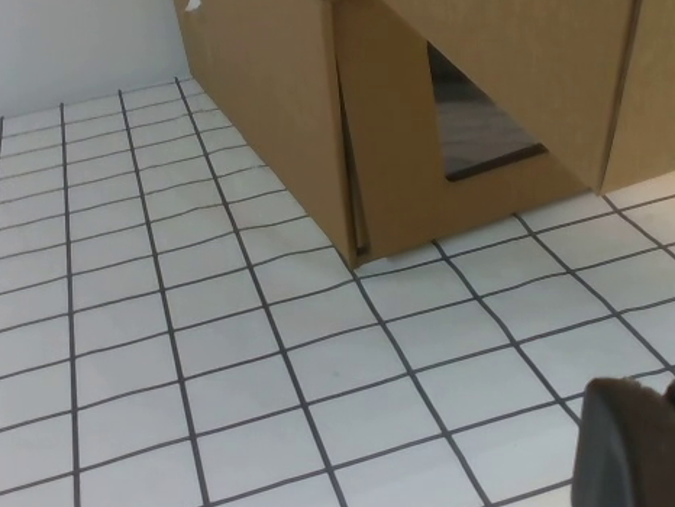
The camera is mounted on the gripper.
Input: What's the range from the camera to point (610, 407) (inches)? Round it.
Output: Maybe 4in.
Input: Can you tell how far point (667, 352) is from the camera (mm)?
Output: 363mm from the camera.
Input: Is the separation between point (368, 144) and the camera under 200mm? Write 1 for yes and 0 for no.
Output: 0
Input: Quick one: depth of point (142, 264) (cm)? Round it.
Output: It's 49cm away.
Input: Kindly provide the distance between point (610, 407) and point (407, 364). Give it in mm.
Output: roughly 277mm
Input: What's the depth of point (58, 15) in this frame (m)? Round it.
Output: Roughly 0.68m from the viewpoint.
